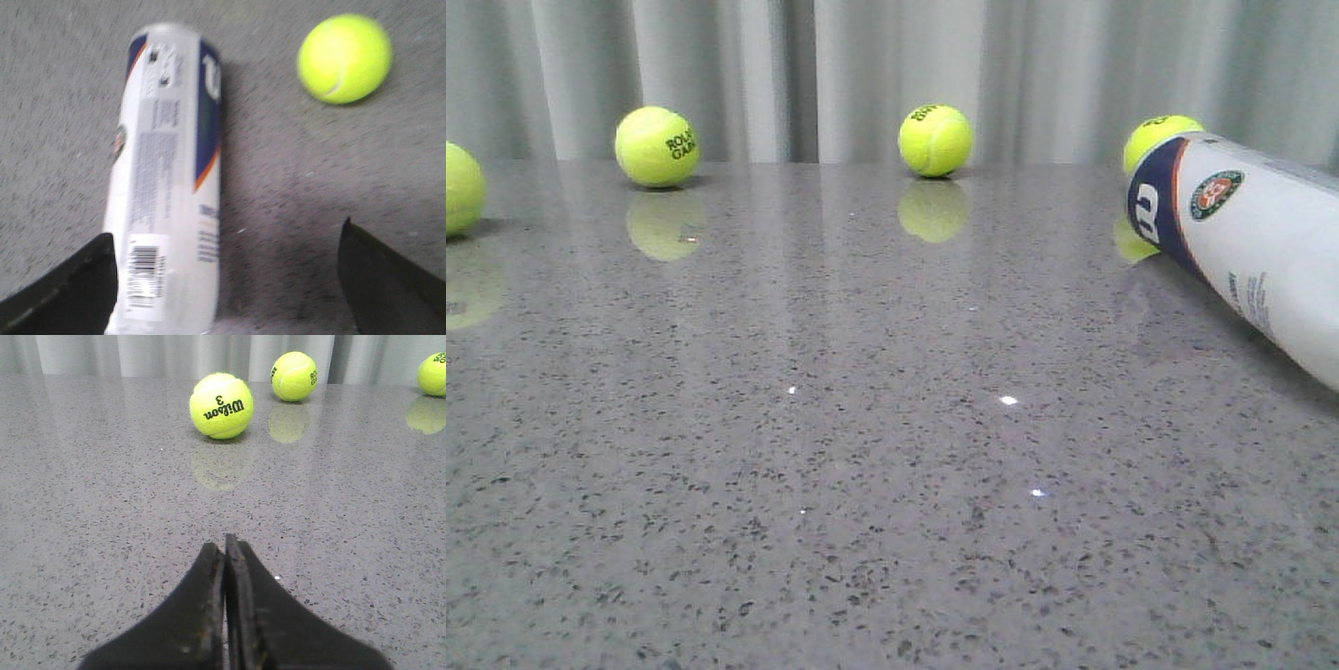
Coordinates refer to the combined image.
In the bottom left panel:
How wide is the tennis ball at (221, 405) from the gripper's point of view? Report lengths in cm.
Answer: Around 6.6 cm across.
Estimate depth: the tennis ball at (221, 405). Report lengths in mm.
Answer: That's 343 mm.
